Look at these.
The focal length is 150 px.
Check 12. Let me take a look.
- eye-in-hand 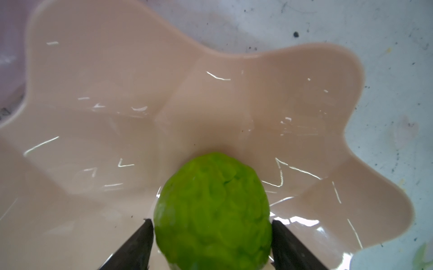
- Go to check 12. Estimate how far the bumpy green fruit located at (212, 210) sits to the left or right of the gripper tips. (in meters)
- Right: 0.001 m.
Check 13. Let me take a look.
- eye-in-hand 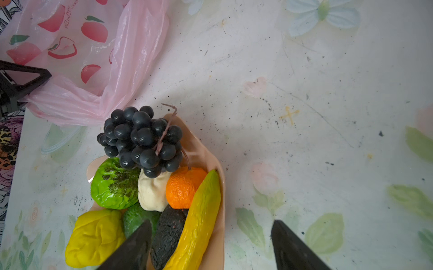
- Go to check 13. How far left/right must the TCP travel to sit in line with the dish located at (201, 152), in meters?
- Left: 0.012 m.
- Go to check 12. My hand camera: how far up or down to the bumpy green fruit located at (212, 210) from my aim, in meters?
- Up: 0.028 m.
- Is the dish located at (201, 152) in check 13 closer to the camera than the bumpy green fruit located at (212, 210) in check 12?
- No.
